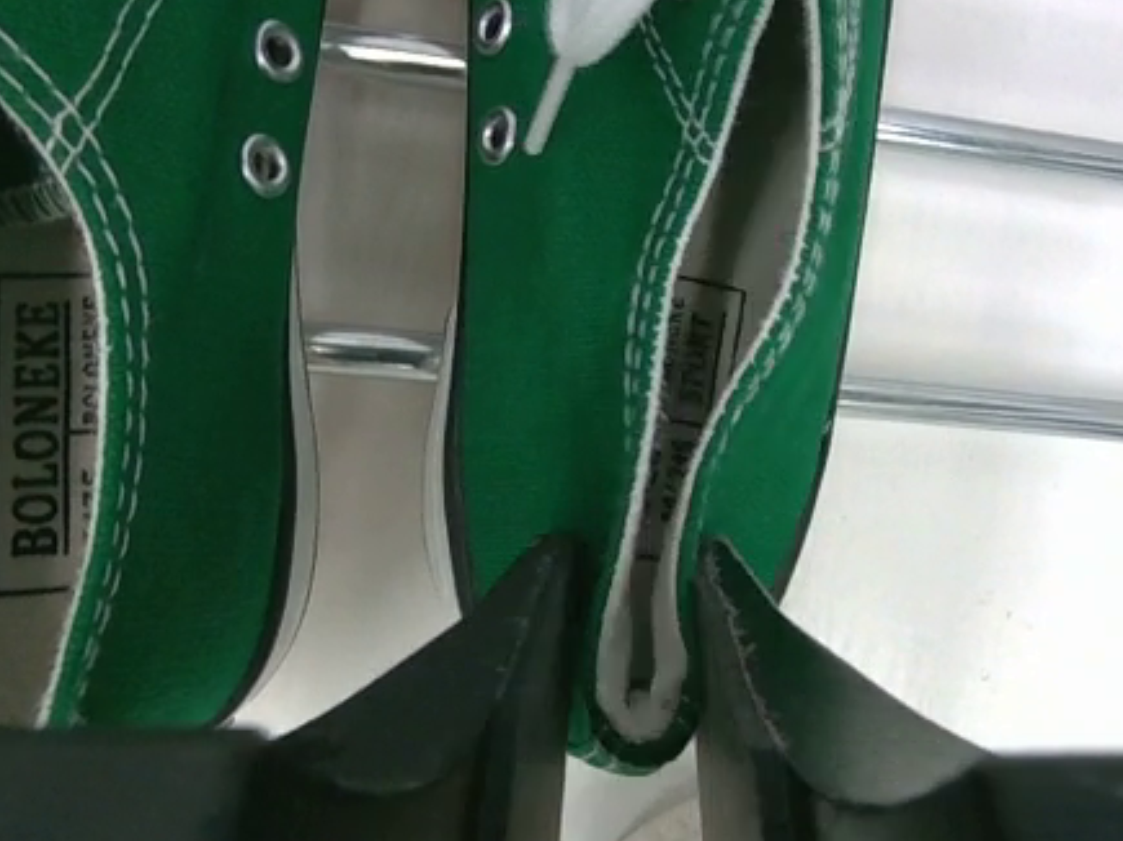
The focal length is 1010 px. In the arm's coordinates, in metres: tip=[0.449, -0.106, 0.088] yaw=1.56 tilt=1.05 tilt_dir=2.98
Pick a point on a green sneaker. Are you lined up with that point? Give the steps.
Green sneaker: at (55, 483)
Where the gripper would land, going straight down: (628, 562)
Error right in the image ≈ -0.083 m
Error up in the image ≈ 0.011 m
Image right, in the arm's axes = (cos(yaw), sin(yaw)) = (cos(1.56), sin(1.56)) = (0.011, 1.000)
Image up, in the arm's axes = (-sin(yaw), cos(yaw)) = (-1.000, 0.011)
Move = error right * image right + error up * image up = -0.083 * (0.011, 1.000) + 0.011 * (-1.000, 0.011) = (-0.012, -0.083) m
Target = tip + move = (0.449, -0.106) + (-0.012, -0.083) = (0.437, -0.189) m
Distance to move = sqrt((-0.012)^2 + (-0.083)^2) = 0.084 m
Lined up (within 0.02 m)? 0.084 >= 0.02, so no
